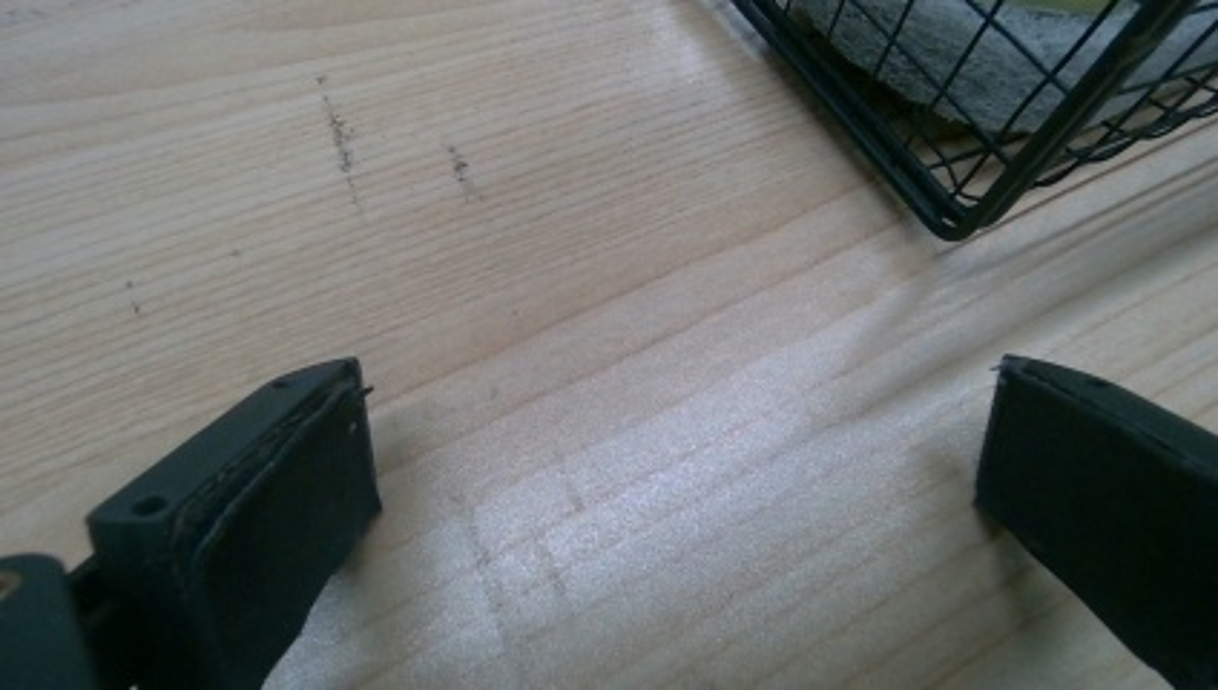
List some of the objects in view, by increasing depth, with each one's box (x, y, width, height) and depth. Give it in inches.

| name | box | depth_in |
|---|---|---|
| gray cloth | [793, 0, 425, 132] | 4.2 |
| black wire basket | [733, 0, 485, 242] | 4.5 |

